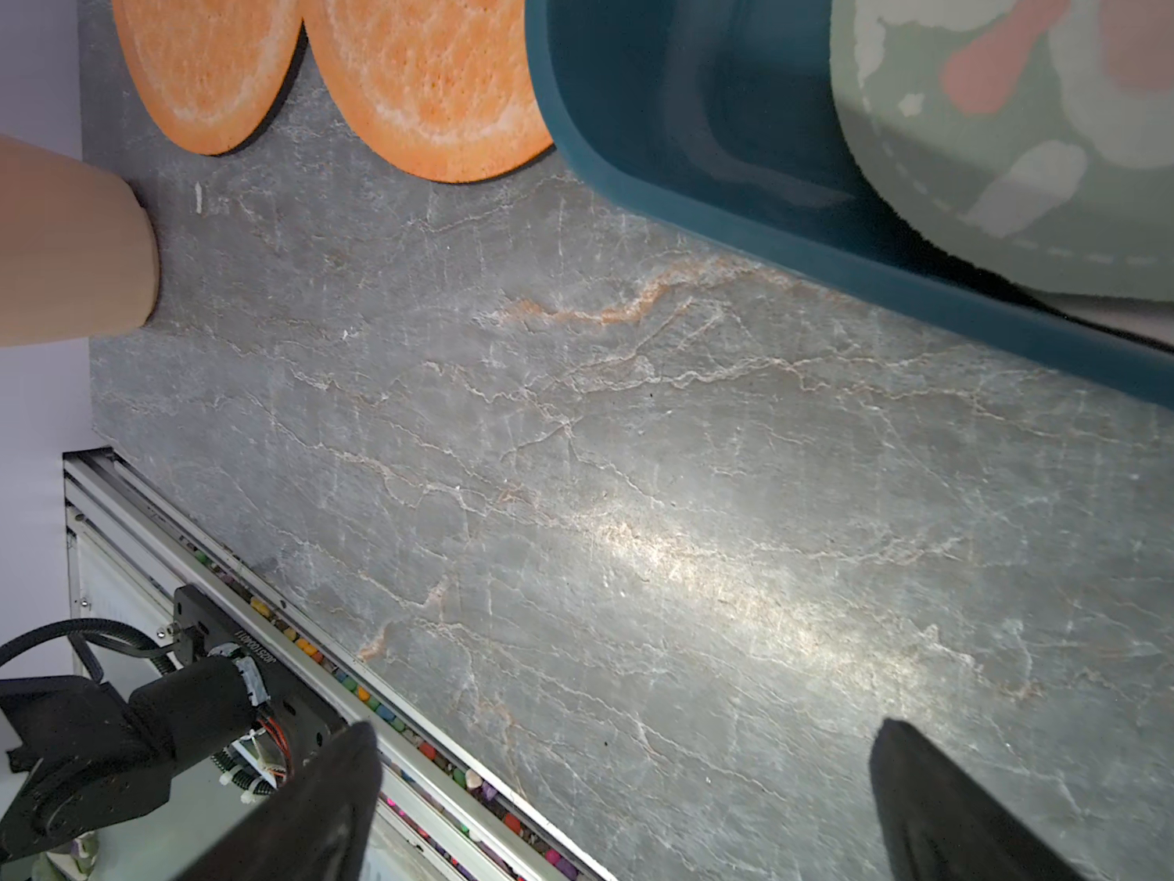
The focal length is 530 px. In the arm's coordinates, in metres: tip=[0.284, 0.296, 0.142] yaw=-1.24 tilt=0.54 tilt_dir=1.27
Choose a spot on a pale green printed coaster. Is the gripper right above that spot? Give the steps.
Pale green printed coaster: pixel (1088, 162)
Where the gripper would land: (764, 550)
Error right in the picture ≈ 0.085 m
Error up in the picture ≈ 0.120 m
Picture right, in the arm's axes = (cos(yaw), sin(yaw)) = (cos(-1.24), sin(-1.24)) = (0.325, -0.946)
Picture up, in the arm's axes = (-sin(yaw), cos(yaw)) = (0.946, 0.325)
Move = error right * picture right + error up * picture up = 0.085 * (0.325, -0.946) + 0.120 * (0.946, 0.325) = (0.141, -0.041) m
Target = tip + move = (0.284, 0.296) + (0.141, -0.041) = (0.425, 0.255) m
Length of the move = sqrt(0.141^2 + (-0.041)^2) = 0.147 m
Lined up (within 0.02 m)? 0.147 >= 0.02, so no
